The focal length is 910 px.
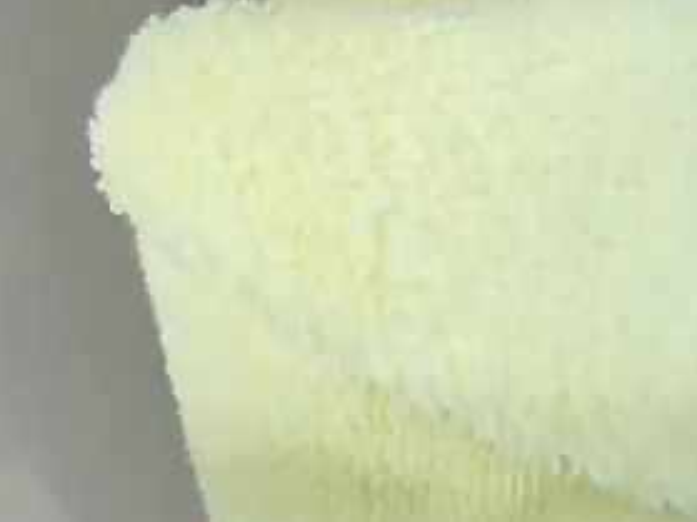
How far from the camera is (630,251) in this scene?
0.269ft

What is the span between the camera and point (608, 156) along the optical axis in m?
0.080

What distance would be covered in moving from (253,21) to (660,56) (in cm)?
3.9

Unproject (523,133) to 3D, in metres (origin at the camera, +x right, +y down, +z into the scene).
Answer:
(0.015, -0.011, 0.078)

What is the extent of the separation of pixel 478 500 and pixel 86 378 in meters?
0.098

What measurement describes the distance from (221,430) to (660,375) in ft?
0.158

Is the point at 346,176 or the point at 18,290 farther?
the point at 18,290

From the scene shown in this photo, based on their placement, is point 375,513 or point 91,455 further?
point 91,455

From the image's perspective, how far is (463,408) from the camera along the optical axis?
8.6 centimetres

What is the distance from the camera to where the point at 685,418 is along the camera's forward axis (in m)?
0.089

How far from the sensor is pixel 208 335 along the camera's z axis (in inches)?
3.69

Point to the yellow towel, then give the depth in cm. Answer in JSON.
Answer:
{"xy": [463, 325], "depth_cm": 8.3}

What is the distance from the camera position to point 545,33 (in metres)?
0.078

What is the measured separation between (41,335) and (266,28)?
98 mm

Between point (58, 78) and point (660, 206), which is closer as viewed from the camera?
point (660, 206)

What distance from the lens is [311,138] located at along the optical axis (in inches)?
3.20

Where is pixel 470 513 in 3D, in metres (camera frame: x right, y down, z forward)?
(0.012, 0.026, 0.091)

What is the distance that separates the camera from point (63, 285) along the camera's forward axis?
15.8cm
